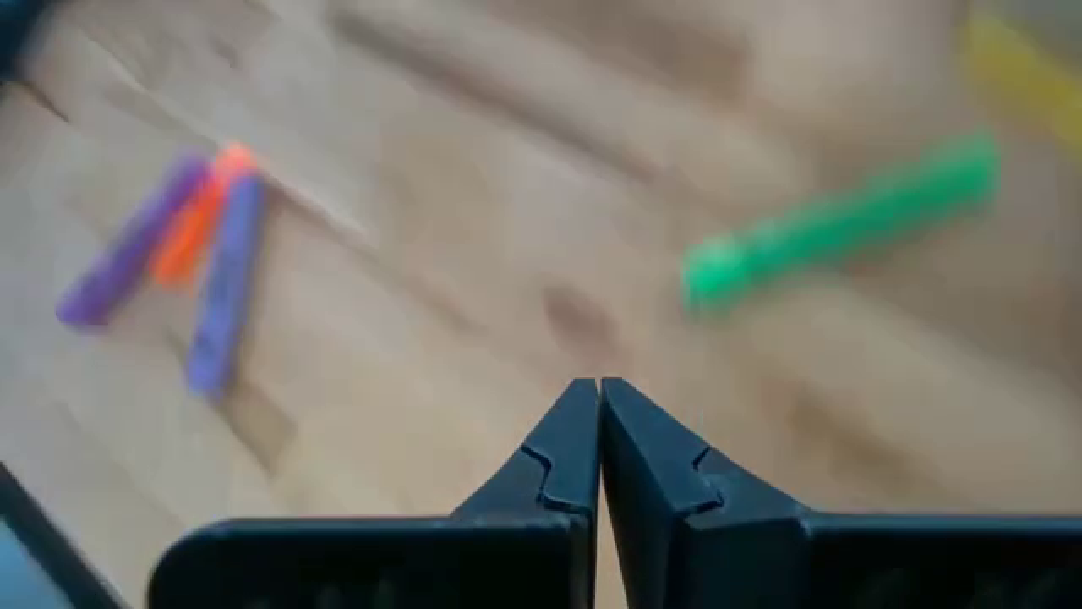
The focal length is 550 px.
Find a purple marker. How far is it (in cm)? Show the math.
Pixel: (98, 293)
Opposite edges: (70, 326), (206, 164)
Apparent size = sqrt((206 - 70)**2 + (326 - 164)**2) = 212 px
Real size ~ 12.2 cm
Depth = focal length * real size / apparent size = 550 * 12.2 / 212 = 31.7 cm
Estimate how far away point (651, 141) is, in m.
0.25
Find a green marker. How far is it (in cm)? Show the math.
Pixel: (940, 186)
Opposite edges: (685, 286), (998, 162)
Apparent size = sqrt((998 - 685)**2 + (286 - 162)**2) = 337 px
Real size ~ 13.2 cm
Depth = focal length * real size / apparent size = 550 * 13.2 / 337 = 21.5 cm
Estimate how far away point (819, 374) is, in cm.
22.0
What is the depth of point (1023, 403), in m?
0.20
